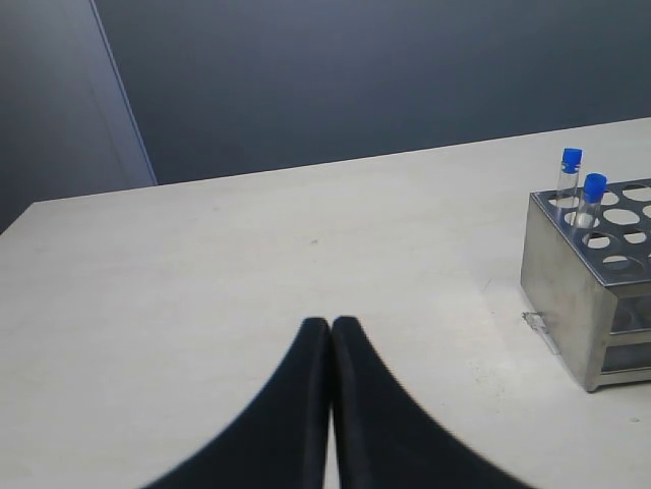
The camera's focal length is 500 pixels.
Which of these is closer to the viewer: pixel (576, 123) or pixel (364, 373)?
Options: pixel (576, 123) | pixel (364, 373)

pixel (364, 373)

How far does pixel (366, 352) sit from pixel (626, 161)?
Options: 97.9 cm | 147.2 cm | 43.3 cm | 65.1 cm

65.1 cm

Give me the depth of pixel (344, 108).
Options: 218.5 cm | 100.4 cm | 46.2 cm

100.4 cm

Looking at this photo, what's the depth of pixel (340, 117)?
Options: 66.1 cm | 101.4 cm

101.4 cm

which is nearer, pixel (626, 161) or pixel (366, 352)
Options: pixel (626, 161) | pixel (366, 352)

pixel (366, 352)

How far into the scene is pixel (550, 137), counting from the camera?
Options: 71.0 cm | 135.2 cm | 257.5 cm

71.0 cm

